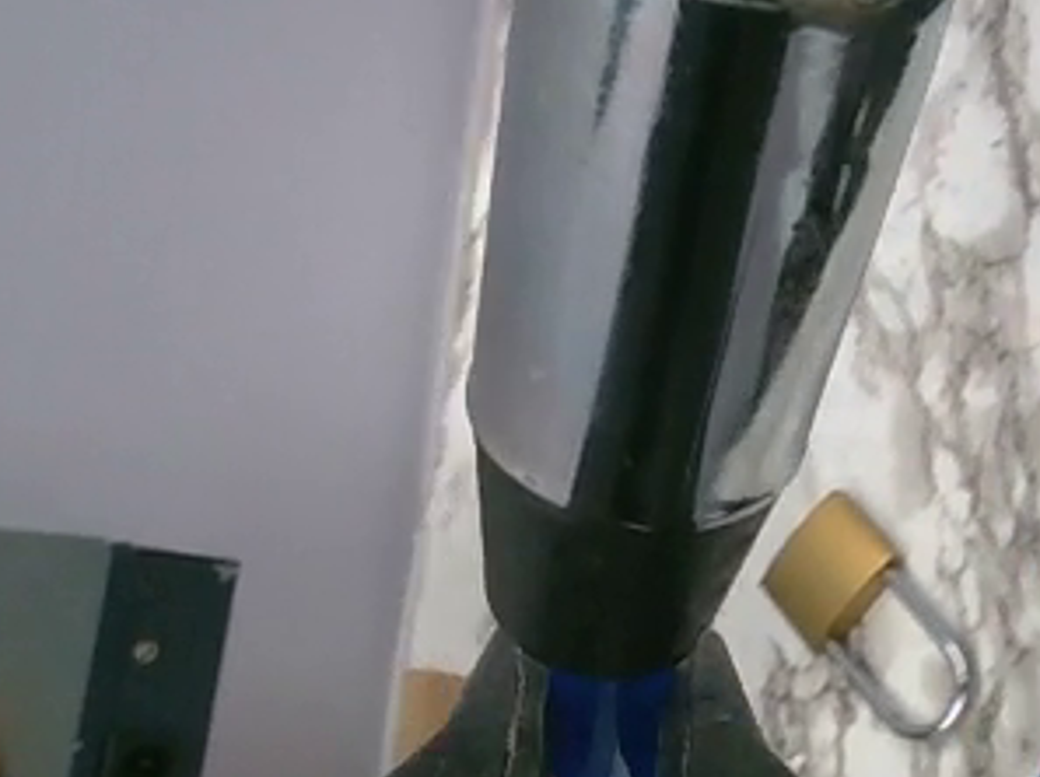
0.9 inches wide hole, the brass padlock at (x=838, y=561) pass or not No.
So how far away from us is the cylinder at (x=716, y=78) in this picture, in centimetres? 8.3 centimetres.
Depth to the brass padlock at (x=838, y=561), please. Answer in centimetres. 58.5 centimetres.
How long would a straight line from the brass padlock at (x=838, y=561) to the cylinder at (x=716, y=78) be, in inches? 20.0 inches.
